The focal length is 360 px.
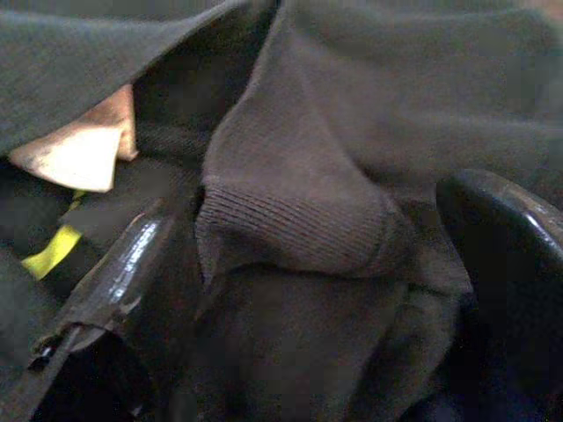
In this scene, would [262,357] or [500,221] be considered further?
[262,357]

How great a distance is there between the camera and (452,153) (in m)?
0.12

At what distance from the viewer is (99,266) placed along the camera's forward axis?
0.06 metres

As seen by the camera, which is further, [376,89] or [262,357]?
[376,89]

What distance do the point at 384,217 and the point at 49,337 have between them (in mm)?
82

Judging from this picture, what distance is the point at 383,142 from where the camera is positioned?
11.8cm

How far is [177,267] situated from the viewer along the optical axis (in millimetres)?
71

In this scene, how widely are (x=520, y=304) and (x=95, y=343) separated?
79mm

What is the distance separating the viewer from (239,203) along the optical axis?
0.08 metres

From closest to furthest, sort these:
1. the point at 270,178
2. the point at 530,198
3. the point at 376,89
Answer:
the point at 530,198 → the point at 270,178 → the point at 376,89

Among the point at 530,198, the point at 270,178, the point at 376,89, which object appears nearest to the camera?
the point at 530,198

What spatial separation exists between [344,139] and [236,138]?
3.9 cm

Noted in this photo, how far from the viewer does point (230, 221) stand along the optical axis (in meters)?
0.09

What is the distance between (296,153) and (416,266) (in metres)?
0.05

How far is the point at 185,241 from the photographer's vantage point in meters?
0.07

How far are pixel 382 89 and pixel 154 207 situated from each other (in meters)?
0.09

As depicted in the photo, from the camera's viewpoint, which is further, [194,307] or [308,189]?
[308,189]

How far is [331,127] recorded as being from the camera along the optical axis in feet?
0.38

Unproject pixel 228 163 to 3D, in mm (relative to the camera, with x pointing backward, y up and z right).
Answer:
(-92, 11, -14)

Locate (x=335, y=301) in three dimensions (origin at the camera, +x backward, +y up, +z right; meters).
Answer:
(-0.106, -0.028, 0.016)

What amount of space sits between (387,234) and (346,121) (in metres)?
0.04

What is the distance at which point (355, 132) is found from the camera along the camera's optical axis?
0.388 ft

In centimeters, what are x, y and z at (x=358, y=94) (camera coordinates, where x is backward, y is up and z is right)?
(-12.5, 3.9, 2.7)
